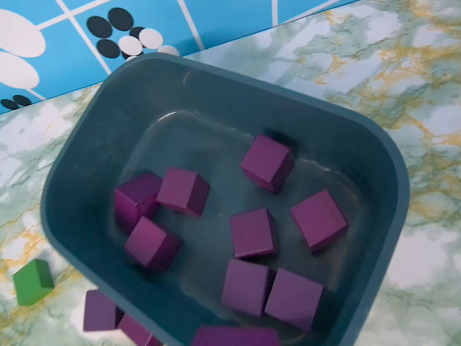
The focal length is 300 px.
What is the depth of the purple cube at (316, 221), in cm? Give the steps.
True size: about 2.9 cm
Edges: (300, 231), (339, 209)
Apparent size = sqrt((339 - 300)^2 + (231 - 209)^2) = 45 px
Depth = focal length * true size / apparent size = 300 * 2.9 / 45 = 19.3 cm
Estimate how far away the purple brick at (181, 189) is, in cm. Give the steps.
True size: about 3.9 cm
Edges: (161, 183), (206, 198)
Apparent size = sqrt((206 - 161)^2 + (198 - 183)^2) = 47 px
Depth = focal length * true size / apparent size = 300 * 3.9 / 47 = 24.9 cm
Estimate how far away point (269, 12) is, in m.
0.304
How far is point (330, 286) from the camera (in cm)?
21.4
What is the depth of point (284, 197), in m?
0.243
